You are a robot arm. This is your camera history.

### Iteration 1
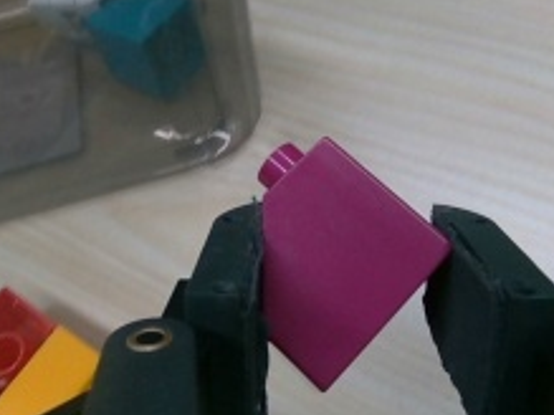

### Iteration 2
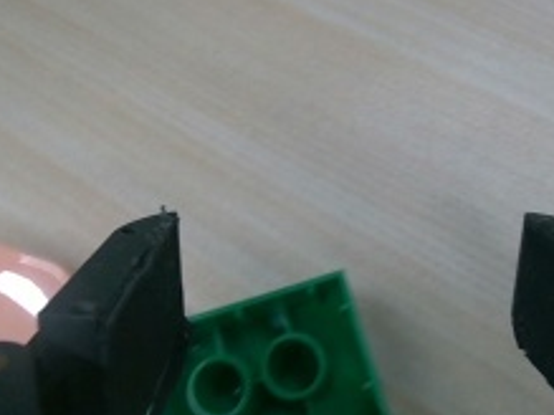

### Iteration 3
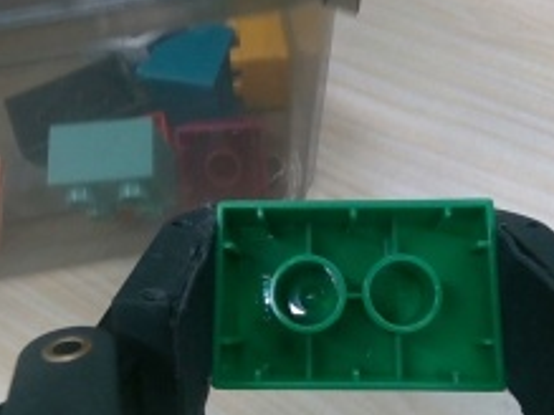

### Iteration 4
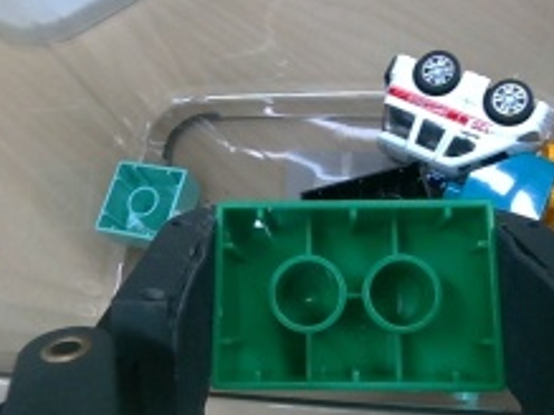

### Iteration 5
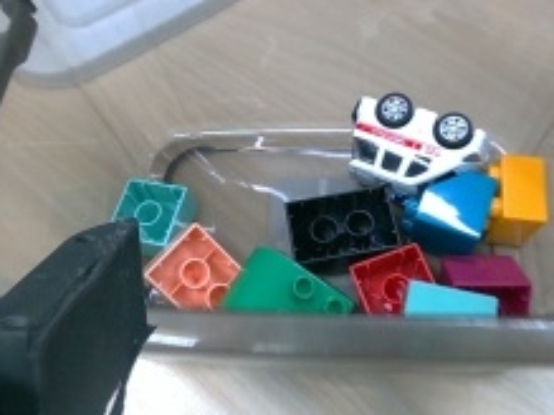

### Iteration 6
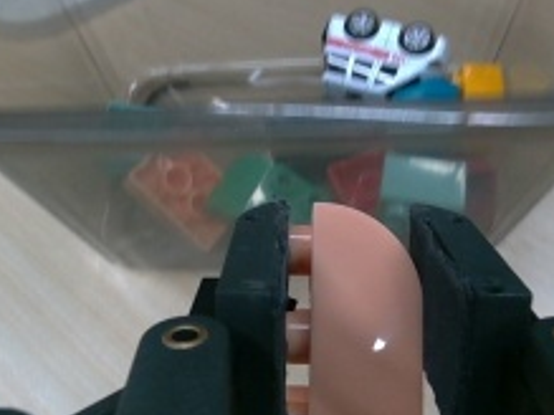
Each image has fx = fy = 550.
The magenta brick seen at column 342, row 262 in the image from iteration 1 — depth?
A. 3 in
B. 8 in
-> A.
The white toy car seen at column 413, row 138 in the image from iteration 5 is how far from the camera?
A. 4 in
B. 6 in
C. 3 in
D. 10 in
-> D.
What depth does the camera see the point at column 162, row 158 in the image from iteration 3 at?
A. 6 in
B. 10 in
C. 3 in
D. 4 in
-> A.
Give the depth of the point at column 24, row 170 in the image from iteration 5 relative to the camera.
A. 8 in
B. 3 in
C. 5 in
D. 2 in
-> A.
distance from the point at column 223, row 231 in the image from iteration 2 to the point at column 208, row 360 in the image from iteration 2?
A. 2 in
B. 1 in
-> A.
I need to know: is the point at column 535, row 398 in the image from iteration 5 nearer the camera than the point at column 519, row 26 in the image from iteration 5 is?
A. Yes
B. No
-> A.
